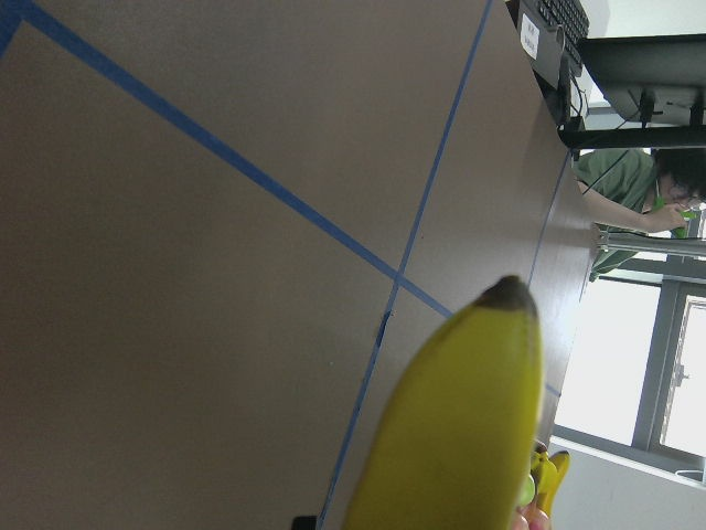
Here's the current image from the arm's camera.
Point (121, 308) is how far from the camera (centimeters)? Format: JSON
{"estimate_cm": 30.4}

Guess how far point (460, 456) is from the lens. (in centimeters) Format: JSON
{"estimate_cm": 17.1}

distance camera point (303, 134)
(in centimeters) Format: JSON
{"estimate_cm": 40.3}

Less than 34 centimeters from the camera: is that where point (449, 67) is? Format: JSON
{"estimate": false}

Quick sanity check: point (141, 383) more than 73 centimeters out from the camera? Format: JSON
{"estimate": false}

